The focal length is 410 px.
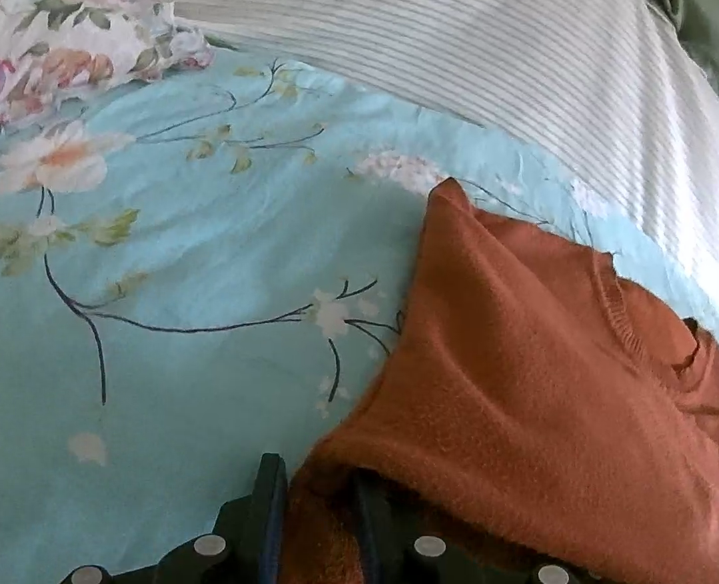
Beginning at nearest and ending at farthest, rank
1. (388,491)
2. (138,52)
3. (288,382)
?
(388,491) < (288,382) < (138,52)

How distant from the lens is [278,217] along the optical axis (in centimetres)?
21.2

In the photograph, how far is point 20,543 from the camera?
2.57 inches

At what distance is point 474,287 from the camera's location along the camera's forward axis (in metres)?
0.19

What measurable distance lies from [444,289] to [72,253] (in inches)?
6.68

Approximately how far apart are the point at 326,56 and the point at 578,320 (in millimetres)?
362

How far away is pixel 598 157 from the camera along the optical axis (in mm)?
412

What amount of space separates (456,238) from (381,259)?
0.142 feet

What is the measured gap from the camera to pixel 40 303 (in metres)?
0.12

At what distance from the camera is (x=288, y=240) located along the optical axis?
0.20 metres

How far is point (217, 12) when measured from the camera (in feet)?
1.24

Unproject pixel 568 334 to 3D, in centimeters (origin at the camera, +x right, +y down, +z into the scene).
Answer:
(12.2, 2.0, 21.7)

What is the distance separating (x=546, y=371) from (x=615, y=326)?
0.13 m

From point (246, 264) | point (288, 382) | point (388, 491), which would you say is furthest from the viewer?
point (246, 264)

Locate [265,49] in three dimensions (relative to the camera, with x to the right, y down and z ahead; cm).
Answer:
(-9.5, -27.9, 39.8)

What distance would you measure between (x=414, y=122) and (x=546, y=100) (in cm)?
16.5

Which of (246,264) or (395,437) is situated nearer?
(395,437)

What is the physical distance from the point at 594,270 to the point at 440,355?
203mm

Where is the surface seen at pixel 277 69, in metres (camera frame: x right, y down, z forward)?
(-0.075, -0.229, 0.369)

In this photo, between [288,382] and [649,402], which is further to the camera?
[649,402]

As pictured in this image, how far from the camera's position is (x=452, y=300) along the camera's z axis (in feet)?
0.60

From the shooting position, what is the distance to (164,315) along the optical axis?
144 millimetres
